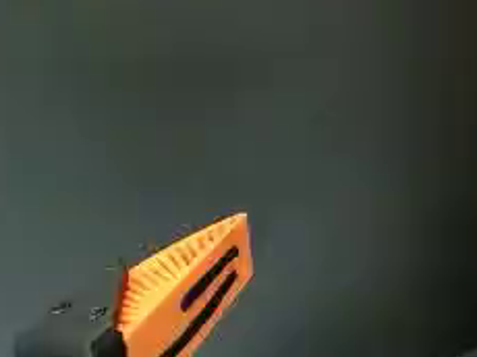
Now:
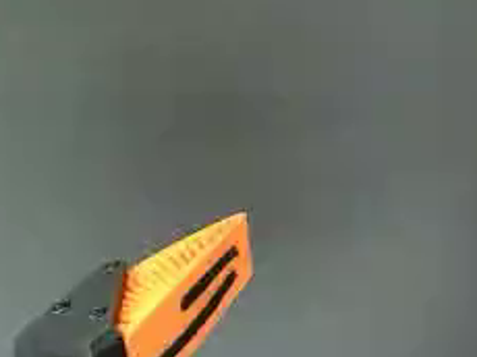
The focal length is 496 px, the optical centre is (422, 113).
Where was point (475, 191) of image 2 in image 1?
[284, 87]
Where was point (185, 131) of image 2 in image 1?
[11, 28]
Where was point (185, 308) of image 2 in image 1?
on the gripper
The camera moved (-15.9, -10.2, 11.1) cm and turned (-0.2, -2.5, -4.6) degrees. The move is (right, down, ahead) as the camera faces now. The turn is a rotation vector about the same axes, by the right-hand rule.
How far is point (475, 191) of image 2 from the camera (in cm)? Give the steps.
In image 1: (284, 87)
Lens distortion: small
Corrected for the turn = (284, 87) rotated by (0.2, 2.5, 4.6) degrees = (310, 76)
Parallax in x = 310 - 475 = -165 px
Pixels from centre = 310 - 422 = -112 px
Depth = (focal length × move right - pixels from centre × move ahead) / parallax = (496 × (-15.9) - (-112) × 11.1) / (-165) = (-7886.4 - (-1243.2)) / (-165) = -6643.2 / (-165) = 40.3 cm
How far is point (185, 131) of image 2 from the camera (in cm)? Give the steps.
In image 1: (11, 28)
Lens distortion: small
Corrected for the turn = (11, 28) rotated by (0.2, 2.5, 4.6) degrees = (54, -2)
Parallax in y = -2 - 131 = -133 px
Pixels from centre = -2 - 113 = -115 px
Depth = (focal length × move down - pixels from centre × move ahead) / parallax = (496 × (-10.2) - (-115) × 11.1) / (-133) = (-5059.2 - (-1276.5)) / (-133) = -3782.7 / (-133) = 28.4 cm
